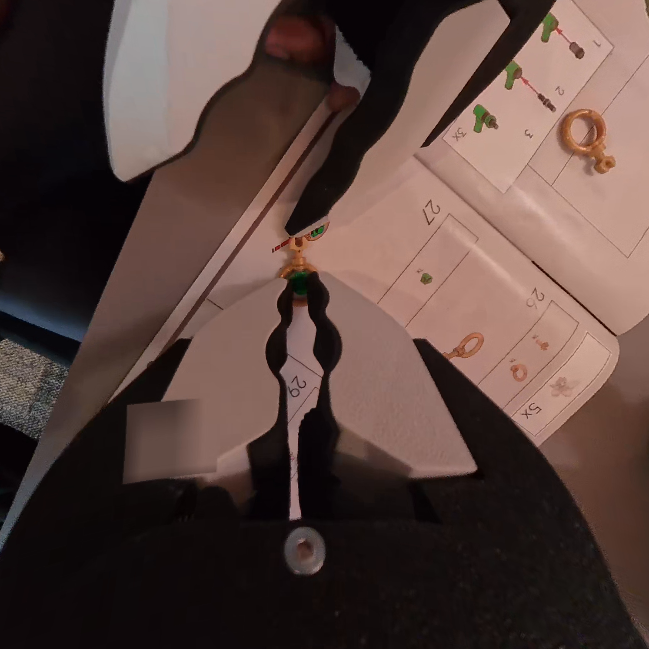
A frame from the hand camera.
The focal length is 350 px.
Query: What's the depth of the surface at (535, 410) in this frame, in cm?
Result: Its depth is about 17.8 cm.
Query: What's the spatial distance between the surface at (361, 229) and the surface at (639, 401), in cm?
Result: Roughly 16.9 cm in a straight line.
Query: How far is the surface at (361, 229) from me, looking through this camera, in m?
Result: 0.150 m or so.
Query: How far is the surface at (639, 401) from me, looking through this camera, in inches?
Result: Maybe 7.4 in.
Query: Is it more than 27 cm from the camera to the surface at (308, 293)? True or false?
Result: false
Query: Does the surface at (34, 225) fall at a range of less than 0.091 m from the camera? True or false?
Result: false
